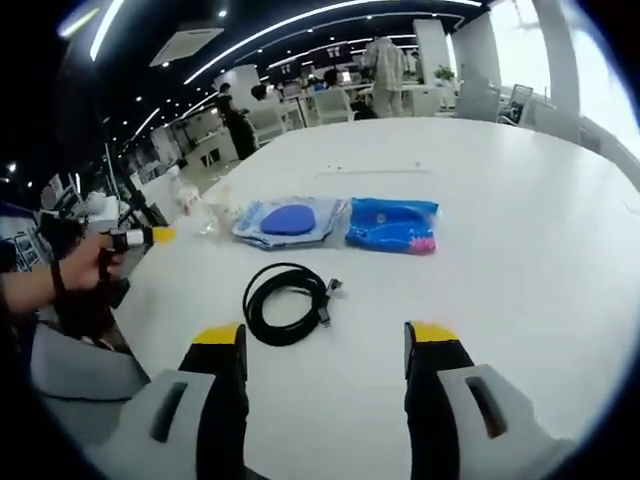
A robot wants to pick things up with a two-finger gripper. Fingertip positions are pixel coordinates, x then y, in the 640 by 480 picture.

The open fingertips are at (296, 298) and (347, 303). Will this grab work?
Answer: Yes

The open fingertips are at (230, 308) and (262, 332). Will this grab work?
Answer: No

